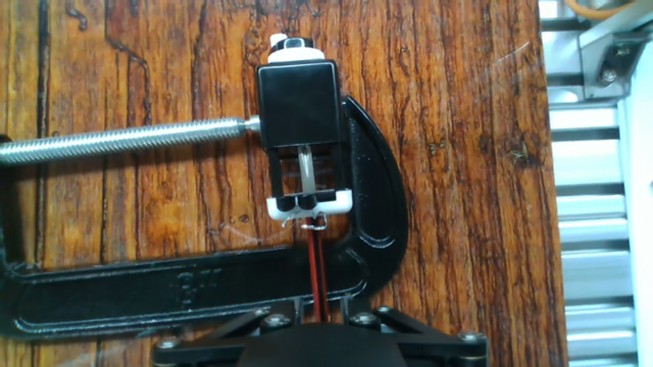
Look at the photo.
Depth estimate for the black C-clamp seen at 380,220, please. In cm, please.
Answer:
Maybe 30.6 centimeters.
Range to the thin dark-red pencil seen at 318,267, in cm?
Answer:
It's roughly 26.0 centimeters from the lens.
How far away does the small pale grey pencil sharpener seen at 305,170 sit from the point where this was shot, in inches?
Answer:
That's 9.4 inches.
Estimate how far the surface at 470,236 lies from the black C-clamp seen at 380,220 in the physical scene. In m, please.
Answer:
That's roughly 0.068 meters.
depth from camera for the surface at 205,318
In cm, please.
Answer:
I'd say 30.2 centimeters.
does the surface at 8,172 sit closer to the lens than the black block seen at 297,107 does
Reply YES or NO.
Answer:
NO
